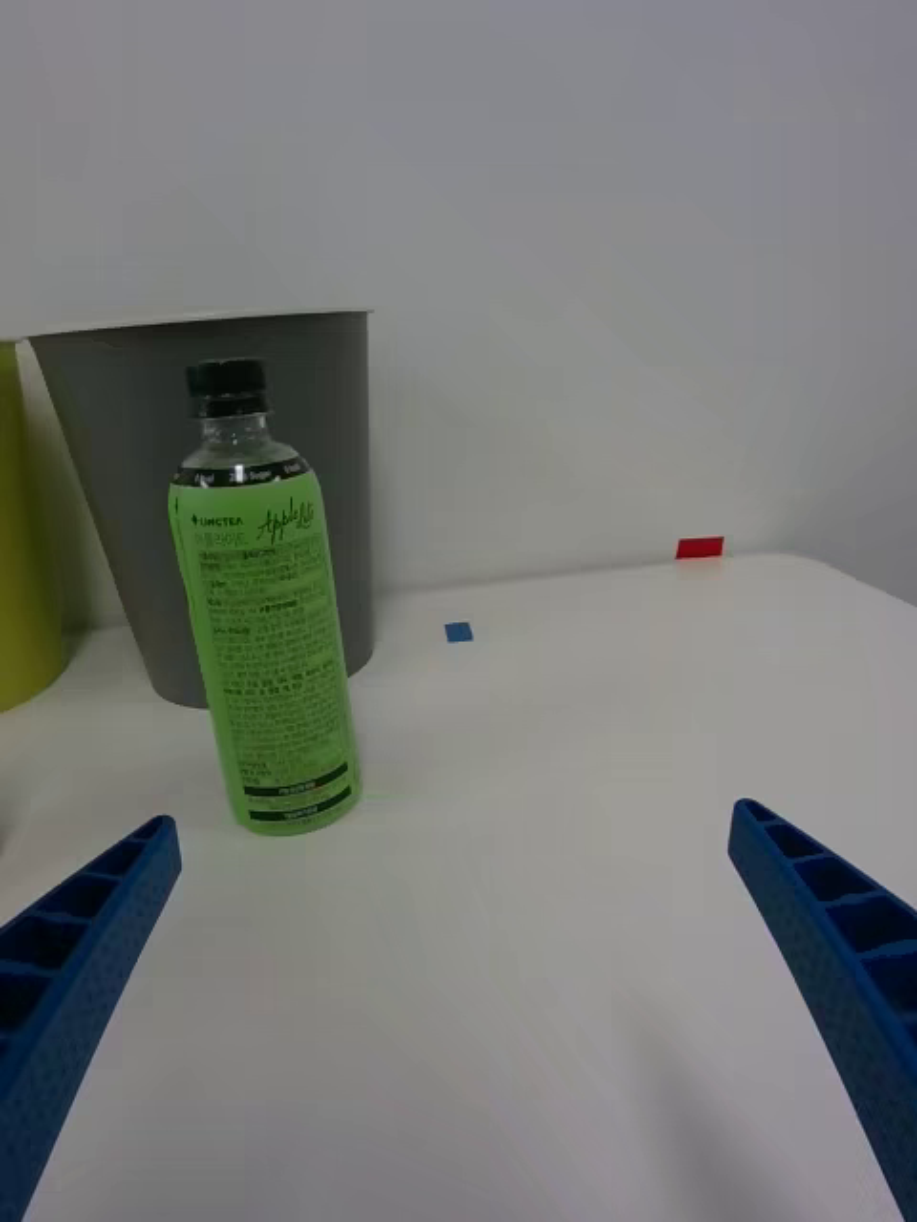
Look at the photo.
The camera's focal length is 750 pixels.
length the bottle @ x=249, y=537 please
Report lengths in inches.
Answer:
8.1 inches.
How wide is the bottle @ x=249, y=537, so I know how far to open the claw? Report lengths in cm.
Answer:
6.0 centimetres, roughly.
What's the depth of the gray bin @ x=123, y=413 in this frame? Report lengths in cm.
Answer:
It's roughly 39.0 centimetres from the lens.
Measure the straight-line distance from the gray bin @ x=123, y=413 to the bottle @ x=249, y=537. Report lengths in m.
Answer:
They're about 0.155 metres apart.
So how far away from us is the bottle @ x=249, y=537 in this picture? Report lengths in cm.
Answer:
29.2 centimetres from the camera.
